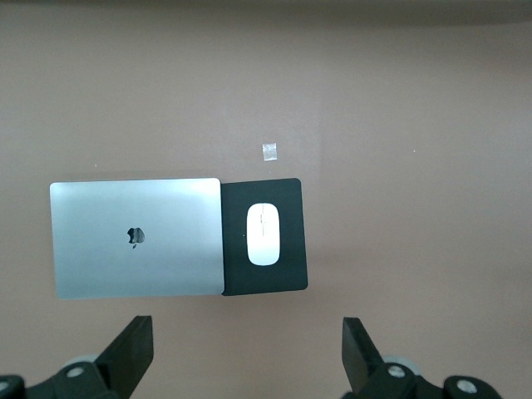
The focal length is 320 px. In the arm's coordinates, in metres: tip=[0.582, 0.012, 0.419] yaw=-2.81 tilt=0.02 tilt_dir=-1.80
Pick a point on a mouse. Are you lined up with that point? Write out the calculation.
Mouse: pixel (263, 233)
Spot straight below the gripper: (261, 220)
Error right in the picture: about 0.004 m
Error up in the picture: about -0.026 m
Picture right, in the arm's axes = (cos(yaw), sin(yaw)) = (cos(-2.81), sin(-2.81)) = (-0.946, -0.326)
Picture up, in the arm's axes = (-sin(yaw), cos(yaw)) = (0.326, -0.946)
Move = error right * picture right + error up * picture up = 0.004 * (-0.946, -0.326) + (-0.026) * (0.326, -0.946) = (-0.012, 0.023) m
Goal = tip + move = (0.582, 0.012) + (-0.012, 0.023) = (0.570, 0.035) m
Distance to move = sqrt((-0.012)^2 + 0.023^2) = 0.026 m
Lined up (within 0.02 m)? 0.026 >= 0.02, so no
